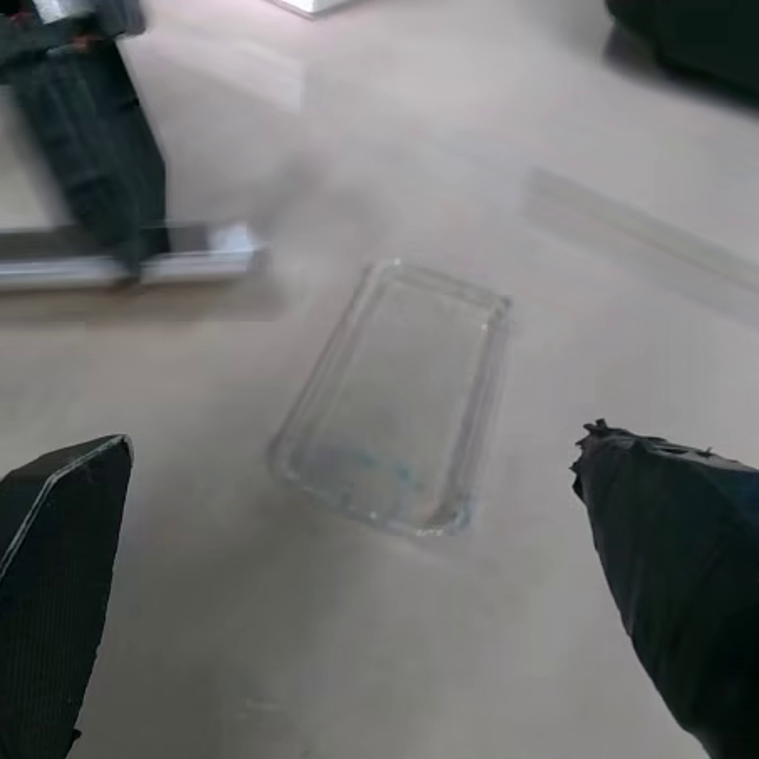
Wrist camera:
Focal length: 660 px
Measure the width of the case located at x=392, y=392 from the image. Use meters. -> Roughly 0.065 m
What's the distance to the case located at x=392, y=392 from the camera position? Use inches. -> Roughly 9.3 in
